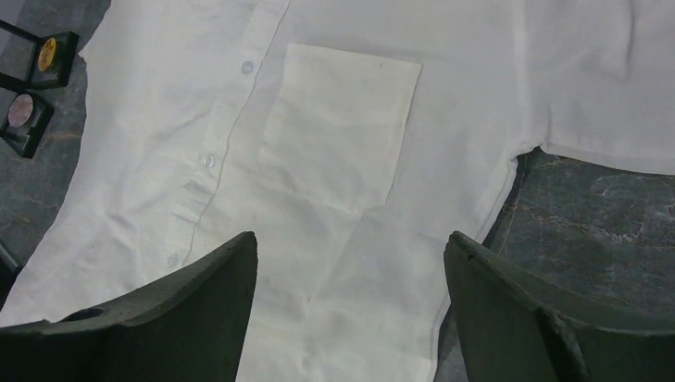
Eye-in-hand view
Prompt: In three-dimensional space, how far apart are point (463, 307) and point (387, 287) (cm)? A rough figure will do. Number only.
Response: 12

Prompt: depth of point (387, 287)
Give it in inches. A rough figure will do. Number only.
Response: 9

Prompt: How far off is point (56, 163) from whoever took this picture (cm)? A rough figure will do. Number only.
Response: 48

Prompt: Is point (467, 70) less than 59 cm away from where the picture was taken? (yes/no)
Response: yes

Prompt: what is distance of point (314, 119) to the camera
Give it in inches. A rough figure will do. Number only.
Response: 12

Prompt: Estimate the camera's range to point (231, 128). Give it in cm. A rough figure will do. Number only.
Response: 33

